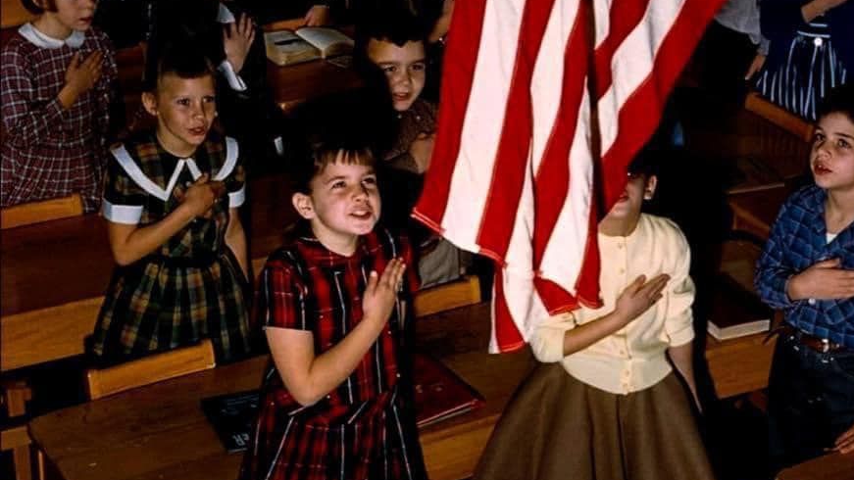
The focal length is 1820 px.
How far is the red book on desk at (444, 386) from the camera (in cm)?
390.6
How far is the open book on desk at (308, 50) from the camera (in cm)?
547.3
